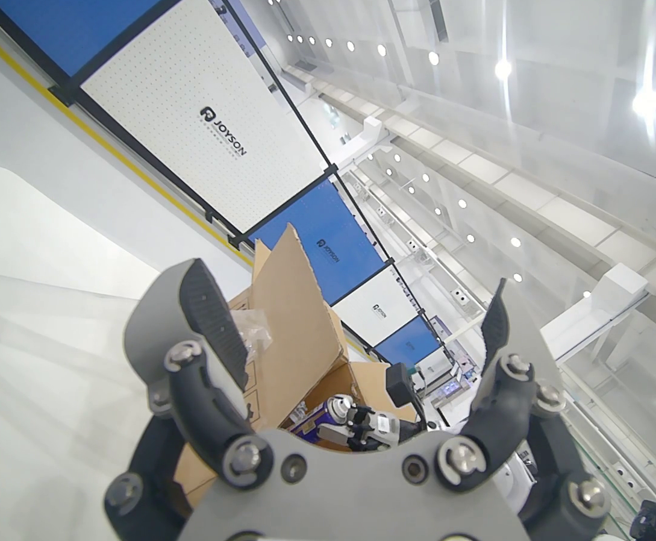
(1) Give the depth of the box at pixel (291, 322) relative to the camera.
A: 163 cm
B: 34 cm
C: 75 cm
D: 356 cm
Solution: B
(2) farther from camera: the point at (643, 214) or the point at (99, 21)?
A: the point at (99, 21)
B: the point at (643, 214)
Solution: B
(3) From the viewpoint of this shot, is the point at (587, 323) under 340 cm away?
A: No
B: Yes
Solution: A
